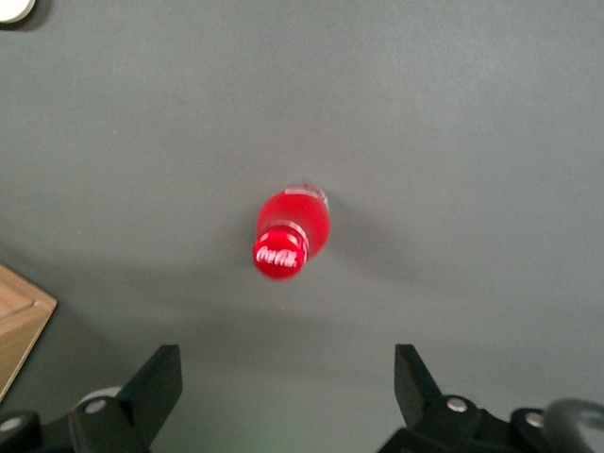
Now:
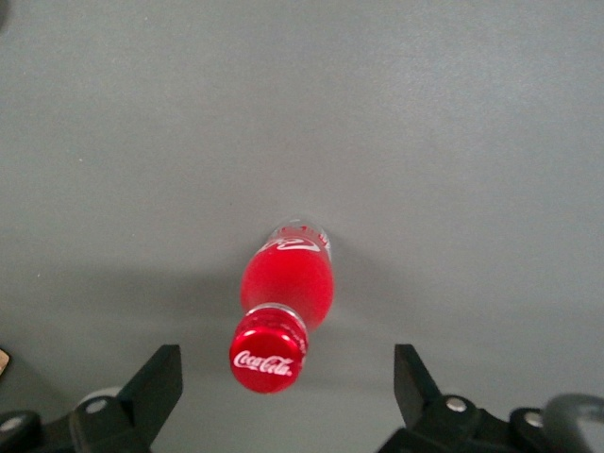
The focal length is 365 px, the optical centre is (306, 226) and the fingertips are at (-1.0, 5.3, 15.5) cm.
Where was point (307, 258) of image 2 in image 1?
[308, 200]
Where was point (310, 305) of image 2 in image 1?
[311, 229]
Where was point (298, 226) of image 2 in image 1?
[301, 183]
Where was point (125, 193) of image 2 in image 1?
[153, 160]
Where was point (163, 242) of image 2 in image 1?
[186, 202]
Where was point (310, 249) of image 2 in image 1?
[311, 195]
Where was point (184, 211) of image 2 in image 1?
[203, 175]
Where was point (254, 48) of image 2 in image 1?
[262, 34]
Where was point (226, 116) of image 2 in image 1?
[239, 93]
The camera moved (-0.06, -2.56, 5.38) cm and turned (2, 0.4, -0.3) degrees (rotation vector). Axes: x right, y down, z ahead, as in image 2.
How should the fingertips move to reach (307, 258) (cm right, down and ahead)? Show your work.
In image 1: (308, 200)
Lens distortion: small
Without the rotation = (308, 200) rotated by (-2, -0.4, 0.3) degrees = (306, 213)
Shift in y = 213 - 258 = -45 px
Pixels from centre = 213 - 226 = -13 px
Depth = (focal length · move down - pixels from centre · move ahead) / shift = (365 · (-2.56) - (-13) · 5.38) / (-45) = (-934.4 - (-69.94)) / (-45) = -864.46 / (-45) = 19.2 cm
Right of the camera = (x - centre x) · depth / focal length = (307 - 306) · 19.2 / 365 = 0.1 cm
Down from the camera = (y - centre y) · depth / focal length = (258 - 226) · 19.2 / 365 = 1.7 cm
From the fingertips = (right, down, depth) - fingertips = (0.1, 1.7, 19.2) - (-1.0, 5.3, 15.5) = (1.1, -3.6, 3.7) cm
Is that point where the fingertips would close? no
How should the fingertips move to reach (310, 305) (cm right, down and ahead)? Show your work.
In image 1: (311, 229)
Lens distortion: small
Without the rotation = (311, 229) rotated by (-2, -0.4, 0.3) degrees = (308, 242)
Shift in y = 242 - 305 = -63 px
Pixels from centre = 242 - 226 = 16 px
Depth = (focal length · move down - pixels from centre · move ahead) / shift = (365 · (-2.56) - 16 · 5.38) / (-63) = (-934.4 - 86.08) / (-63) = -1020.48 / (-63) = 16.2 cm
Right of the camera = (x - centre x) · depth / focal length = (310 - 306) · 16.2 / 365 = 0.2 cm
Down from the camera = (y - centre y) · depth / focal length = (305 - 226) · 16.2 / 365 = 3.5 cm
From the fingertips = (right, down, depth) - fingertips = (0.2, 3.5, 16.2) - (-1.0, 5.3, 15.5) = (1.2, -1.8, 0.7) cm
Is that point where the fingertips would close? maybe
